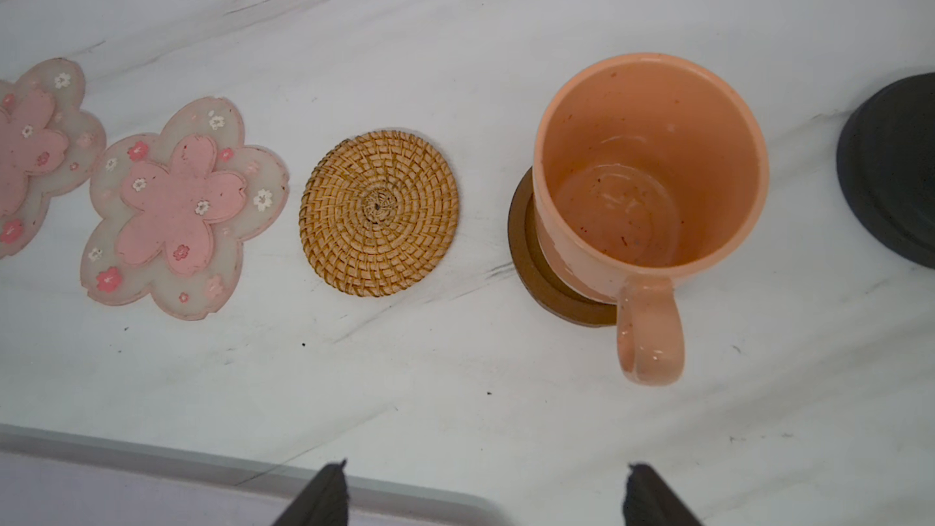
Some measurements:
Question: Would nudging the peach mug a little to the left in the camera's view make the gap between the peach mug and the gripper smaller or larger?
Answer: Smaller

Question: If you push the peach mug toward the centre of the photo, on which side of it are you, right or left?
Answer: Right

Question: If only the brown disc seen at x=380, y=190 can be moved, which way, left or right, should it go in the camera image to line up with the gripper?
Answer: Right

